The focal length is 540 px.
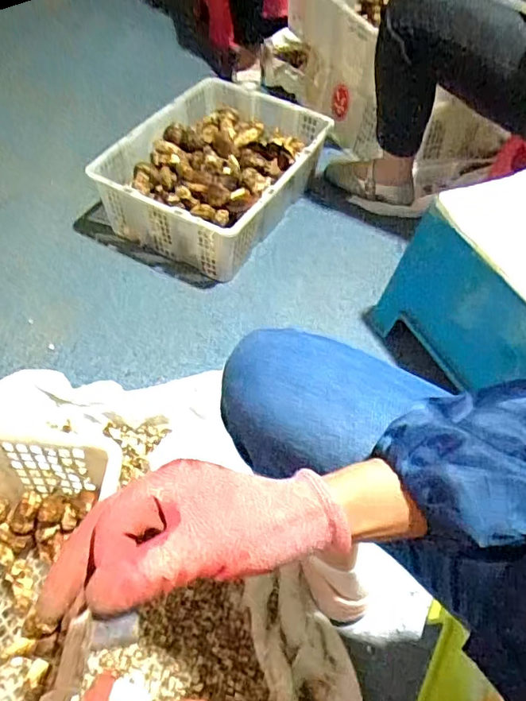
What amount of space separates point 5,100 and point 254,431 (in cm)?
133.1

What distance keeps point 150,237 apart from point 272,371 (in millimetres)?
768

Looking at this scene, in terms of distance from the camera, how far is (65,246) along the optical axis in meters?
1.133

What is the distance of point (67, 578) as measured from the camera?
291 mm

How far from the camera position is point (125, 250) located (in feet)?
3.734

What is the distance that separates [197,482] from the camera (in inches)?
11.47

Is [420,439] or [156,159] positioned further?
[156,159]

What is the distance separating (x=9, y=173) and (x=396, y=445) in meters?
1.202

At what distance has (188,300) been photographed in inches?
41.53

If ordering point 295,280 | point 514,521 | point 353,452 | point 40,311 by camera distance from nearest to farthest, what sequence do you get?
point 514,521, point 353,452, point 40,311, point 295,280

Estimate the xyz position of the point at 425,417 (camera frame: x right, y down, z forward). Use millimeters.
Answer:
(100, 41, 334)

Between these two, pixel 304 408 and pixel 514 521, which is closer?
pixel 514 521

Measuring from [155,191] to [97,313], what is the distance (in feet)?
0.907

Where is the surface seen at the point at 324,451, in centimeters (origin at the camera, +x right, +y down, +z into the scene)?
(4.5, 7.4, 39.6)

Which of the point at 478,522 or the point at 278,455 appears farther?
the point at 278,455

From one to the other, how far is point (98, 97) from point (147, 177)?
1.728ft

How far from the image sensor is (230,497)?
0.291 meters

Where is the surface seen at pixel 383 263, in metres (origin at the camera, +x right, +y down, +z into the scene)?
(0.262, -0.189, 1.181)

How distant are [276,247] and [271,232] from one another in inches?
1.51

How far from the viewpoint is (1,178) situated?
121.5 centimetres

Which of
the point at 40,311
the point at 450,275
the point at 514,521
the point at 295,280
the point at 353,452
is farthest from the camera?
the point at 295,280

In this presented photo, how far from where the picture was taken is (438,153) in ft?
4.342

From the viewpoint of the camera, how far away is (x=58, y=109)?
1.429m
